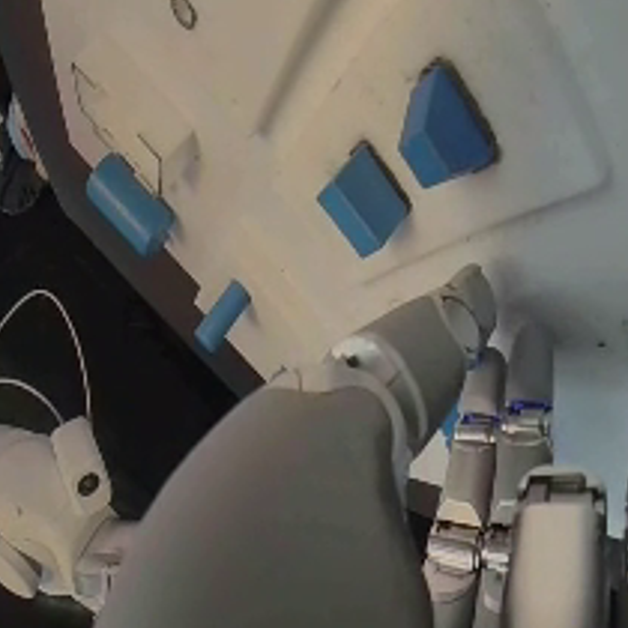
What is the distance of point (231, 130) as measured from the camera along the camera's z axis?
182 mm

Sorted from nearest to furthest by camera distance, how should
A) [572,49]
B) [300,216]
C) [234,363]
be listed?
[572,49] → [300,216] → [234,363]

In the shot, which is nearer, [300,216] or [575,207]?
[575,207]

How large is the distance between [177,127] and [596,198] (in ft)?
0.602

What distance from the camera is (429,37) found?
0.298 feet

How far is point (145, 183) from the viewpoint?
23.7 centimetres

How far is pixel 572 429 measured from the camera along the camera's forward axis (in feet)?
0.468

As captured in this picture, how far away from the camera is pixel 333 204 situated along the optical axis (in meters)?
0.122

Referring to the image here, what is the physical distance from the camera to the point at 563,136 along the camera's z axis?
0.269 feet

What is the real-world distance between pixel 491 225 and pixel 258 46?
86mm

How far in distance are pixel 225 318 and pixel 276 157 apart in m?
0.105

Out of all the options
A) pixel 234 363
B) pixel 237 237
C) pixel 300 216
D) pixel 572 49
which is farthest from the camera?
pixel 234 363

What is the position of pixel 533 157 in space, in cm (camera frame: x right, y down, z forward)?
(5.1, -3.4, 9.0)

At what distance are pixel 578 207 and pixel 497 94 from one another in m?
0.032

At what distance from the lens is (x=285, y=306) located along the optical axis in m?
0.259

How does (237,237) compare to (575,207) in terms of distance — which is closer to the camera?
(575,207)

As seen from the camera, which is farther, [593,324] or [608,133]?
[593,324]

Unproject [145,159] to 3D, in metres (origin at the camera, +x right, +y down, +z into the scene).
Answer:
(-0.089, -0.068, 0.210)

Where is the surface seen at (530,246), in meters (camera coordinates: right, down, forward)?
(0.064, -0.019, 0.112)

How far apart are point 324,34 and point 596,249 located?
9.3cm

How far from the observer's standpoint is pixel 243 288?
26.4 cm

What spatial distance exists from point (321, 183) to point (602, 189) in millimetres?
96

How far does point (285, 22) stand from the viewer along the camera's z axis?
0.114 metres
